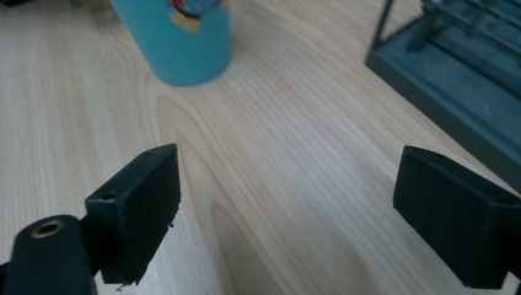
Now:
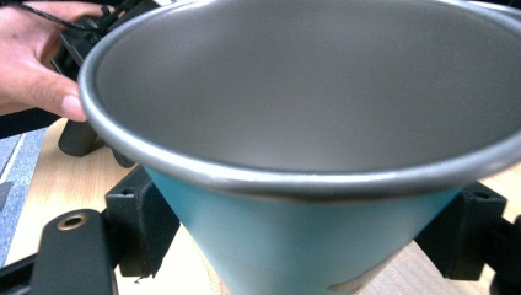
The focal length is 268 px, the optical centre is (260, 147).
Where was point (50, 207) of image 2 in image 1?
out of view
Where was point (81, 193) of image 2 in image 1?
[16, 29]
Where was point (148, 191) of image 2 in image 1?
on the gripper
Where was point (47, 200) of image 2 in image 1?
out of view
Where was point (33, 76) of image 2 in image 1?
out of view
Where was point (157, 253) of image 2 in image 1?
on the gripper
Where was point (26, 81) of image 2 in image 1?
out of view
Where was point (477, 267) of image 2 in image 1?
on the gripper
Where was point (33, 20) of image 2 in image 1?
out of view
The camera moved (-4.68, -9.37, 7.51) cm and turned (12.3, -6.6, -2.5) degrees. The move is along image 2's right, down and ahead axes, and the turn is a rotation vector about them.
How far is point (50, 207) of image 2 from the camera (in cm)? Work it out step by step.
In image 1: out of view, so can't triangulate
Depth by eye ≈ 19.7 cm
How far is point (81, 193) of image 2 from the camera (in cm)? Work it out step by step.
In image 1: (16, 29)
Lens distortion: small
Without the rotation = (16, 29) rotated by (-12.3, 6.6, 2.5) degrees = (84, 91)
Shift in y = 91 − 193 = -102 px
Pixels from centre = 91 − 147 = -56 px
Depth = (focal length × move down − pixels from centre × move ahead) ÷ shift = (268 × (-9.37) − (-56) × 7.51) ÷ (-102) = (-2511.16 − (-420.56)) ÷ (-102) = -2090.6 ÷ (-102) = 20.5 cm
